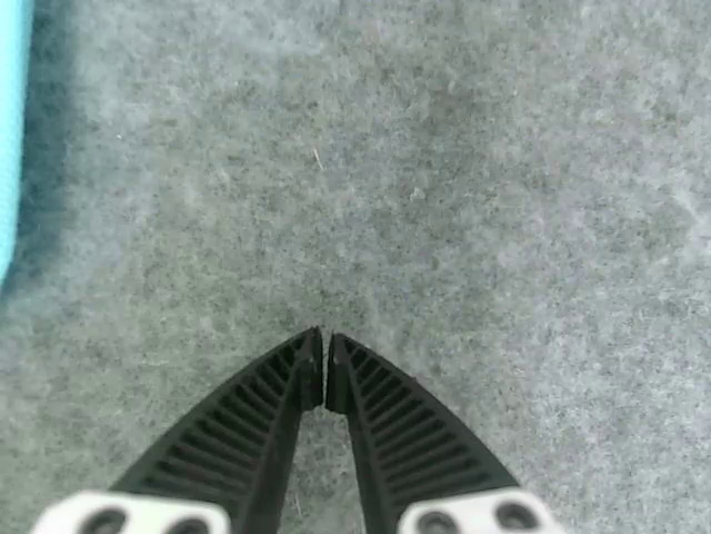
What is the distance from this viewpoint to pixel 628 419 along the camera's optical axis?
0.149 metres

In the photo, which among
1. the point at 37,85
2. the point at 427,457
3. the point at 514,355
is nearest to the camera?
the point at 427,457

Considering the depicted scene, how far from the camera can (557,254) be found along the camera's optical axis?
0.146 m

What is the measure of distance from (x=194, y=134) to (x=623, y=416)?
0.471ft

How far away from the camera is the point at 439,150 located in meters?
0.140

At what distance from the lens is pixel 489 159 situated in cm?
14.3

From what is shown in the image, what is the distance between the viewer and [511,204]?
14.4cm

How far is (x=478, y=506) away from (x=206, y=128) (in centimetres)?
10.4

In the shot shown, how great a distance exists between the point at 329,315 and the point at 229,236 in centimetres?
3.2

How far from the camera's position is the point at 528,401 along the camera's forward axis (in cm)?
14.2

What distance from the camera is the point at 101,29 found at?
0.401ft

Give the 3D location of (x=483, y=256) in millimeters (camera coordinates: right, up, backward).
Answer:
(33, 3, -141)

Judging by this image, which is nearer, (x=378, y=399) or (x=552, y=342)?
(x=378, y=399)

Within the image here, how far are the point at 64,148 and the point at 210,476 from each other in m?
0.086

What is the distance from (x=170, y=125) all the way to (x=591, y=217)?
0.120m

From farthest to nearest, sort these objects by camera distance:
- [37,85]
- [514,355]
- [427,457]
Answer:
[514,355] > [37,85] > [427,457]

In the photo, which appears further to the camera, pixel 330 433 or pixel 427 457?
pixel 330 433

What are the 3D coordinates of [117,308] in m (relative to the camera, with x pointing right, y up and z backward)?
(-0.060, -0.010, -0.120)

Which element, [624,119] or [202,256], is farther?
[624,119]

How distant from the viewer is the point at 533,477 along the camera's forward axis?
0.142 m

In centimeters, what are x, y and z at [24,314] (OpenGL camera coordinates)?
(-7.9, -1.1, -11.7)

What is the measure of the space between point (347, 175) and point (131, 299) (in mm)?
62

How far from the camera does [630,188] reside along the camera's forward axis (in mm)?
152
